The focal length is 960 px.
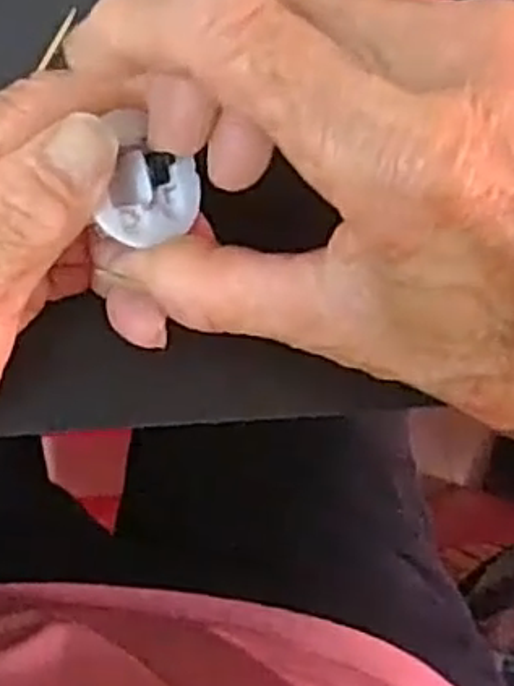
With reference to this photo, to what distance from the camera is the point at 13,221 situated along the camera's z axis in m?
0.192

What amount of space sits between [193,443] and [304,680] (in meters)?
0.154

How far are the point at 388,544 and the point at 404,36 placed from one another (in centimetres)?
35.4

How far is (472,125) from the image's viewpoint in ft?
0.546

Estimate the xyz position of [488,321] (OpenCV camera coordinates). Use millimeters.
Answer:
(43, -4, 190)

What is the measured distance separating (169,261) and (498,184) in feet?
0.238

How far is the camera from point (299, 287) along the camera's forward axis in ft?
0.666

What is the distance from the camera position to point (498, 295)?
0.185 metres

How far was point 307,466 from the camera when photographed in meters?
0.498

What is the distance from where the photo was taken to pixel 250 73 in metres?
0.167

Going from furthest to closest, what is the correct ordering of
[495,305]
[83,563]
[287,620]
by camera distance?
1. [83,563]
2. [287,620]
3. [495,305]

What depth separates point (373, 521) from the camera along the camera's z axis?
49.1cm

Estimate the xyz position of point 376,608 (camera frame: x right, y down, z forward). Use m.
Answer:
(0.056, 0.128, 0.486)

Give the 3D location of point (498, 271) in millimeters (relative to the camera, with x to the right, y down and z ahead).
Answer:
(42, -13, 180)

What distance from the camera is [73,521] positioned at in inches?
20.77

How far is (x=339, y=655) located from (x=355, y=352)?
0.268m

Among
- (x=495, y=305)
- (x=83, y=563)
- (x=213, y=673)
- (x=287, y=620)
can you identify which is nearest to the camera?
(x=495, y=305)

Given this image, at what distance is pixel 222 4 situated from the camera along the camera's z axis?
6.51 inches

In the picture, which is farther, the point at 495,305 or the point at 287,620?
the point at 287,620

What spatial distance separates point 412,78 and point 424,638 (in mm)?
376

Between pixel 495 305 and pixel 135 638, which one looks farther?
pixel 135 638

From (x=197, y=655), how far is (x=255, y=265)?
22.8 cm

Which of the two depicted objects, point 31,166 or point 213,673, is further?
point 213,673
